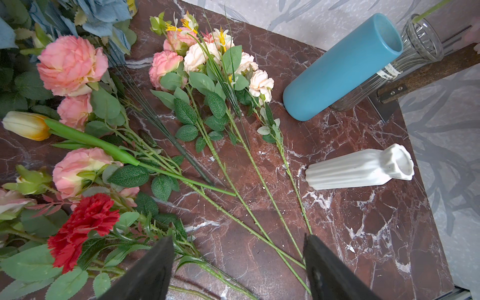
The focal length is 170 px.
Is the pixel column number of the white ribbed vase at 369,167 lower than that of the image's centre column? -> No.
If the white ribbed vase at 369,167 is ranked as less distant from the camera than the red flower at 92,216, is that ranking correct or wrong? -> Wrong.
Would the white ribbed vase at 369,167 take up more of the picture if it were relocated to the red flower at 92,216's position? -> Yes.
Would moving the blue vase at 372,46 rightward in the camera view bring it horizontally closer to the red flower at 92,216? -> No.
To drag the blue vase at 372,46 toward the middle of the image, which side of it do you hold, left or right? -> Left.
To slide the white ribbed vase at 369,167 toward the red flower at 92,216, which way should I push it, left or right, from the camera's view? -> Left.
